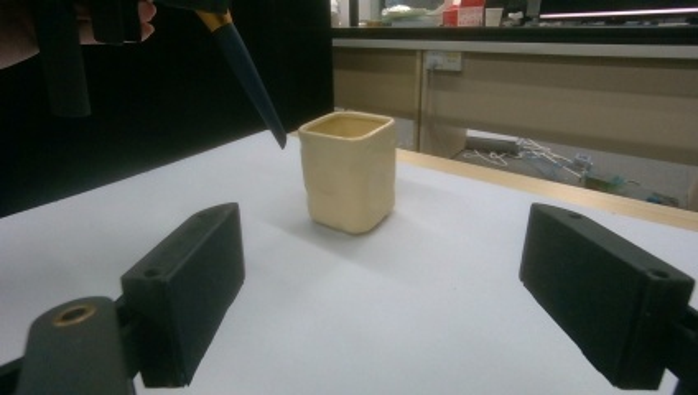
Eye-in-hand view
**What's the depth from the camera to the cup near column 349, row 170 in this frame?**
335 mm

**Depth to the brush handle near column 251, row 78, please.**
271 mm

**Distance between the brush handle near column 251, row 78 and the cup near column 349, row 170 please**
118 mm

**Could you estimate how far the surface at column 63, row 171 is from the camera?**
593 mm

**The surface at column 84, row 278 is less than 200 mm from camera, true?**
no

